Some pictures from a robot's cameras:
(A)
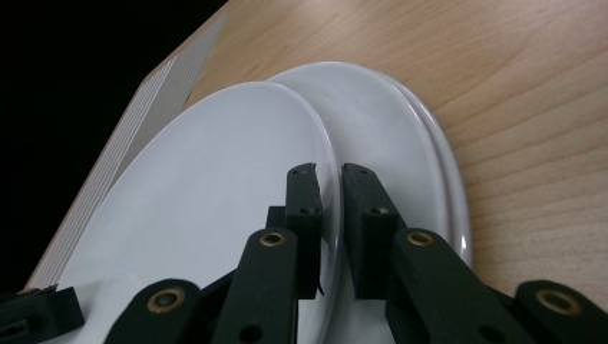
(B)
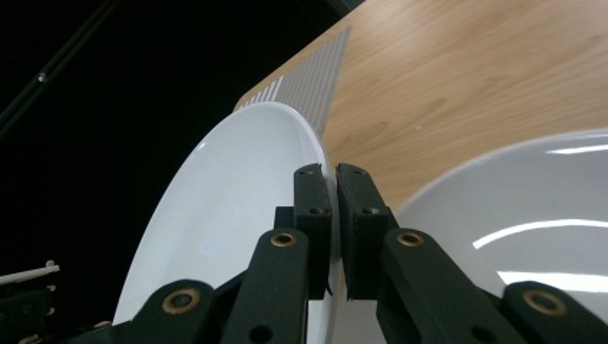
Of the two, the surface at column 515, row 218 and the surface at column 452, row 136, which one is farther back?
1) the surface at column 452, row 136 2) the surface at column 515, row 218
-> 1
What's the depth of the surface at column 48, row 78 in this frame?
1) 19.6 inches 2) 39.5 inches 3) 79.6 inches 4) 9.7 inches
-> 2
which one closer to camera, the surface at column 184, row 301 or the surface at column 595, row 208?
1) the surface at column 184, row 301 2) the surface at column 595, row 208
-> 1
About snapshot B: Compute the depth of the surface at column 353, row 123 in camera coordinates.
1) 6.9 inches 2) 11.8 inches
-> 2
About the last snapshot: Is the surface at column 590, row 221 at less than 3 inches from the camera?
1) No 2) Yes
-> 1
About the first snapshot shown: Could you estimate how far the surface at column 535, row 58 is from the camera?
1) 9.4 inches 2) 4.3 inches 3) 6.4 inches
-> 2
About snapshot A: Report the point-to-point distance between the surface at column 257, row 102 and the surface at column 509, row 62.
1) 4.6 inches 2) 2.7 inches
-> 1
